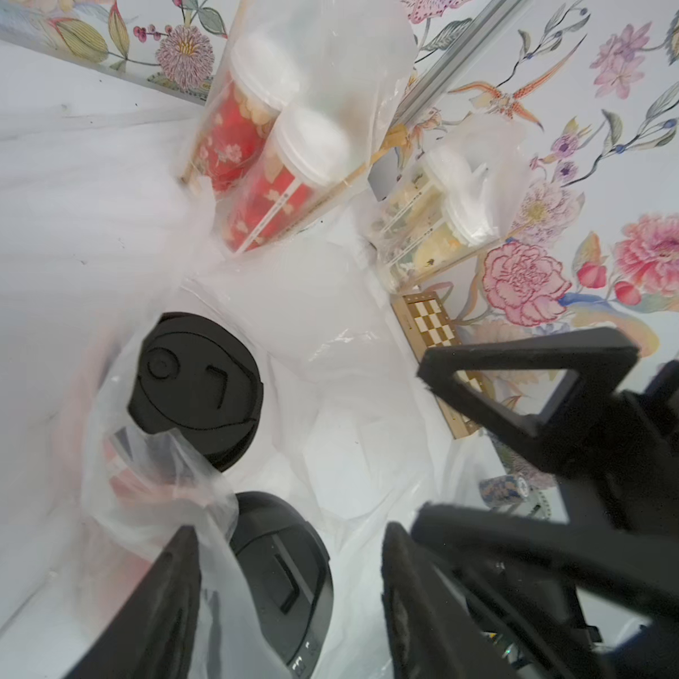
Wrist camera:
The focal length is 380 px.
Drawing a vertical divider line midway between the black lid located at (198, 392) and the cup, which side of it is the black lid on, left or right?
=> Left
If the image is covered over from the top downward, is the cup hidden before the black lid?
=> Yes
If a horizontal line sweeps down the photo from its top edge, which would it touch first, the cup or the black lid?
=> The cup
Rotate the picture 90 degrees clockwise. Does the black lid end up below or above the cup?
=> Above
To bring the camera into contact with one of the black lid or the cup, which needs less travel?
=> The black lid
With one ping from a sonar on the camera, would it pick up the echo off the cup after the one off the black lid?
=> Yes
